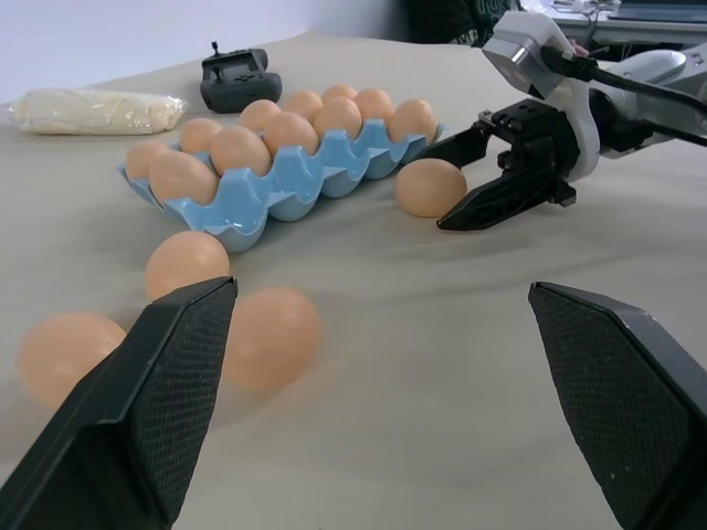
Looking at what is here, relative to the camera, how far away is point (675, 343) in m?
0.067

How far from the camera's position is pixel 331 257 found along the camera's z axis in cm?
26.3

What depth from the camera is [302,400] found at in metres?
0.178

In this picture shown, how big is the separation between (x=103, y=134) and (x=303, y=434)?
447 millimetres

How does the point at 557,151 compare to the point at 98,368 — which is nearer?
the point at 98,368

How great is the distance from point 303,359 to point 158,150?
0.202 m

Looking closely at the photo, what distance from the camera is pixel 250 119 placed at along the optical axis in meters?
0.349

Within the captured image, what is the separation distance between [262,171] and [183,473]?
0.252 m

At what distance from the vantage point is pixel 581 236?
10.79 inches

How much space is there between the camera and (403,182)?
0.979 feet

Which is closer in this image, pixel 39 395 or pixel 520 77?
pixel 39 395

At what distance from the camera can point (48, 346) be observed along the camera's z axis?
0.162 m

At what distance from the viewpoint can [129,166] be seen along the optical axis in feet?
0.984

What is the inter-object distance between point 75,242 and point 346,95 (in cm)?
25.6

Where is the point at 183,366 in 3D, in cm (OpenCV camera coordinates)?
(-2.8, 1.7, 7.2)

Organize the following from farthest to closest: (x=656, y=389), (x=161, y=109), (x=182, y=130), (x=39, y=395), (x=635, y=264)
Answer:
(x=161, y=109) → (x=182, y=130) → (x=635, y=264) → (x=39, y=395) → (x=656, y=389)

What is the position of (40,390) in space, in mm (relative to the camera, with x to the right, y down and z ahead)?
(-116, 46, 160)

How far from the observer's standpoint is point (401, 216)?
0.302 m

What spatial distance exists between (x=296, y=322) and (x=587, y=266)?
0.175 m

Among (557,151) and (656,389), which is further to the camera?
(557,151)

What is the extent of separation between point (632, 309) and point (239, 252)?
0.226 metres

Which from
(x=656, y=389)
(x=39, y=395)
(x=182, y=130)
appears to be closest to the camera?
(x=656, y=389)

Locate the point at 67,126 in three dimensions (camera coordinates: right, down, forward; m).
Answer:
(-0.309, -0.153, 0.466)
